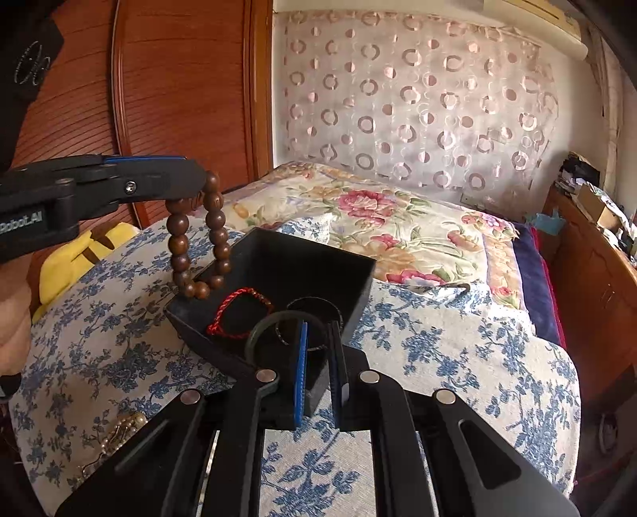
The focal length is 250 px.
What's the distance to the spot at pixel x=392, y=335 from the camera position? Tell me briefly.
Depth: 0.211 m.

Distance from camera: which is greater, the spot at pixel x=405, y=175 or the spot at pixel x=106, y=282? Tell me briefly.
Looks like the spot at pixel x=405, y=175.

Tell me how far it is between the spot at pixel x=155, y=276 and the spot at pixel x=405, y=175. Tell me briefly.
The distance is about 1.954 m.

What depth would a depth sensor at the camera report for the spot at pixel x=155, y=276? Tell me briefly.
It's 0.271 m away.

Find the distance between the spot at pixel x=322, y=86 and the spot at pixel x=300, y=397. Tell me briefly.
Roughly 2.195 m in a straight line.

